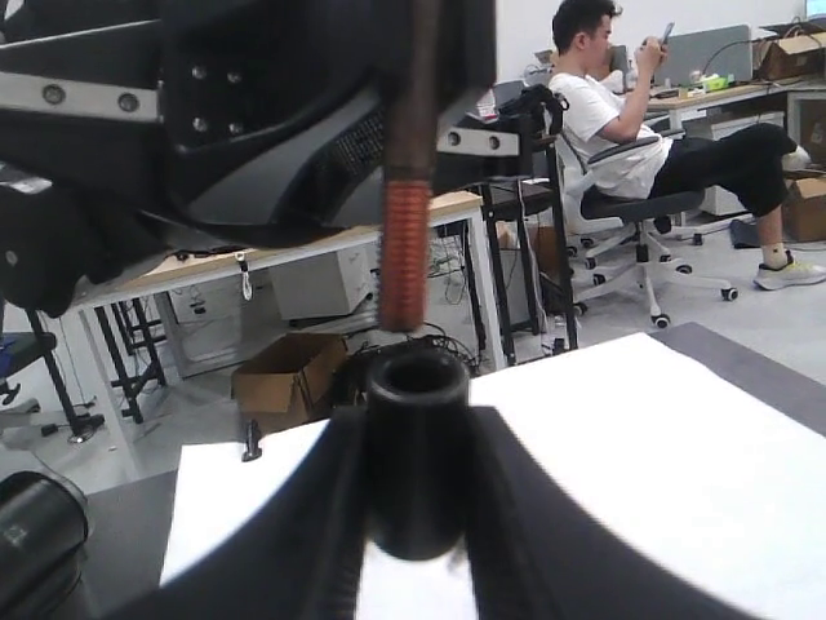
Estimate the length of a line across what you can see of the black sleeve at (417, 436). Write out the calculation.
True size: about 3.7 cm
Endpoints: (417, 342), (417, 561)
Size in the image = 561 - 342 = 219 px
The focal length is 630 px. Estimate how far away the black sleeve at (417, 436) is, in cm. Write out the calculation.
Depth = focal length * true size / size in the image = 630 * 3.7 / 219 = 10.6 cm
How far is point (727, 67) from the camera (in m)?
3.330
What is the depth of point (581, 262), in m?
3.187
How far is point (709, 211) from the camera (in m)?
3.500
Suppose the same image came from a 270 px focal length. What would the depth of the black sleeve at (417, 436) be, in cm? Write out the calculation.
Depth = focal length * true size / size in the image = 270 * 3.7 / 219 = 4.6 cm
